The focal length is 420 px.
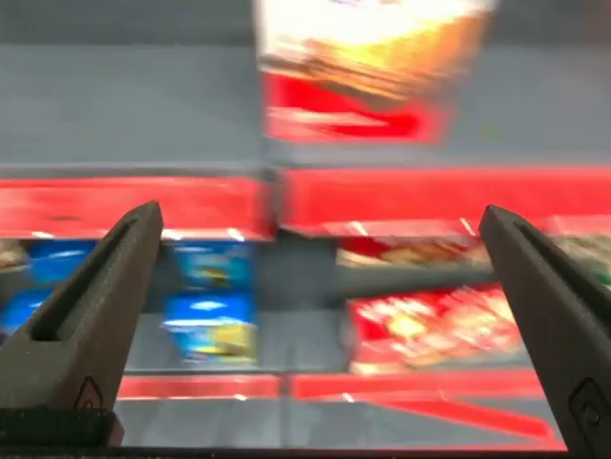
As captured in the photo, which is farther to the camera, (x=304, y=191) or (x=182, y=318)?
(x=182, y=318)

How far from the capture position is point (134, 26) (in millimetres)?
372

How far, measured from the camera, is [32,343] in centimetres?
7.3

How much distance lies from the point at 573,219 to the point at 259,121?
0.25 meters

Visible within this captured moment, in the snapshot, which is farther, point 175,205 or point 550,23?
point 550,23

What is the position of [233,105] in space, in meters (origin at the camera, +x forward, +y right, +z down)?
(0.318, -0.055, -0.095)

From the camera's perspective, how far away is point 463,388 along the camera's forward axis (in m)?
0.63

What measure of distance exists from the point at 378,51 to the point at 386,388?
1.721ft

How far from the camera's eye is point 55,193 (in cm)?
27.3

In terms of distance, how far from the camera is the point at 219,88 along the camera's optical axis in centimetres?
32.8

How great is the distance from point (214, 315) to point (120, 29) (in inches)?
13.33

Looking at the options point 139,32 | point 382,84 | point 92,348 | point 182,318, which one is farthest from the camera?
point 182,318

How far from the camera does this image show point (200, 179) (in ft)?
0.93

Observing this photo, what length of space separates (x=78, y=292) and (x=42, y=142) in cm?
25.0

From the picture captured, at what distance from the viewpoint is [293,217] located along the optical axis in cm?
30.0

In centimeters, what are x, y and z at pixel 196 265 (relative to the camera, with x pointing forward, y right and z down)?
(58.9, -15.6, 5.2)

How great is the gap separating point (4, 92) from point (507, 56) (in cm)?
42.6

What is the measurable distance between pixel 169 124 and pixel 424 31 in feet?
0.60

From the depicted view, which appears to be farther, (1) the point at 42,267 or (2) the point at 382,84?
(1) the point at 42,267

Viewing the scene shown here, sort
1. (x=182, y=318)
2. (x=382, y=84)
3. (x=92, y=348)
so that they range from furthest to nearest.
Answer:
(x=182, y=318)
(x=382, y=84)
(x=92, y=348)

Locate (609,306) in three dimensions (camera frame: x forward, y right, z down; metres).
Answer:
(0.086, 0.062, 0.016)

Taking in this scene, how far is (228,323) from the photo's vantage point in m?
0.53

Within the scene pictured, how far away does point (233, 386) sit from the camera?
1.995ft
